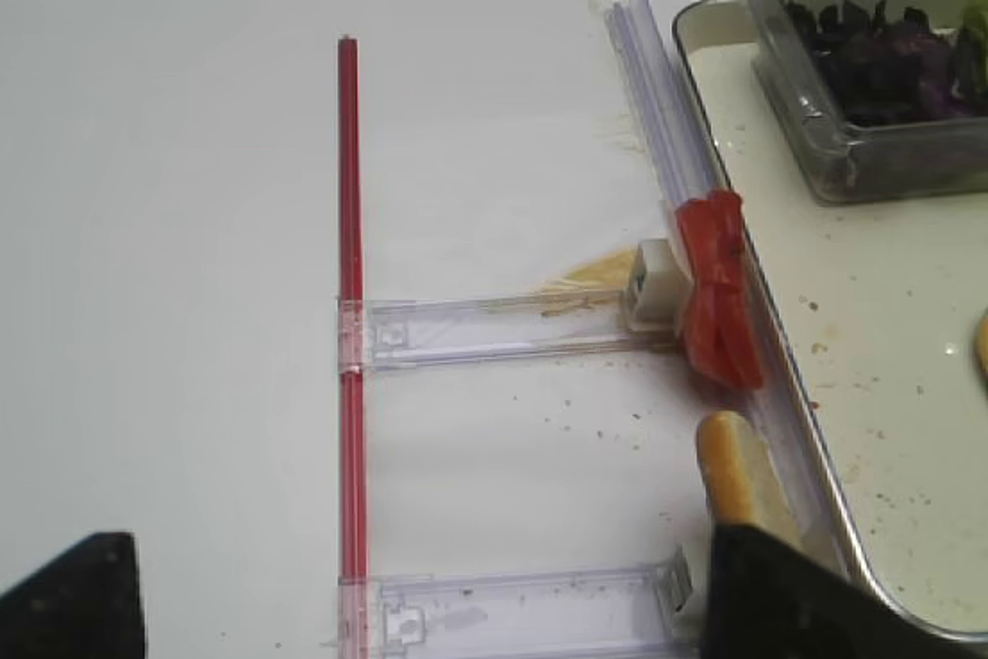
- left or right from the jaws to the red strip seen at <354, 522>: Left
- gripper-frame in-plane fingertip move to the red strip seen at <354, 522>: Left 25 millimetres and down 112 millimetres
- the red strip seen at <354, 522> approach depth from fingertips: 211 millimetres
